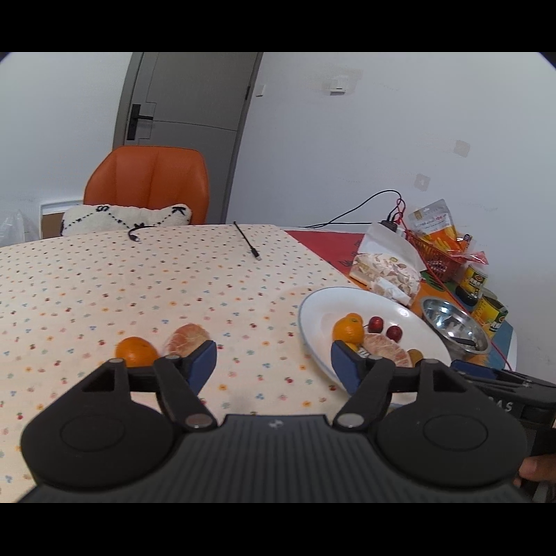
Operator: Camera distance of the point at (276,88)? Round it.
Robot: 50 in.
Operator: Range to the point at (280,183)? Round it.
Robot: 54 in.
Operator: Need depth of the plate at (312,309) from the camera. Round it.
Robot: 12 in.
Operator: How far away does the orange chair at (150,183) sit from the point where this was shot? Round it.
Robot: 32 in.
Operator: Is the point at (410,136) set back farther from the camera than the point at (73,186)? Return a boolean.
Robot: False
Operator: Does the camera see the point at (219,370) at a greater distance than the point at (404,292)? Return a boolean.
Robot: False
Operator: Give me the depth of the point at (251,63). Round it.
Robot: 52 in.
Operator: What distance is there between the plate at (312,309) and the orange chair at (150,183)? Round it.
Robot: 32 in.
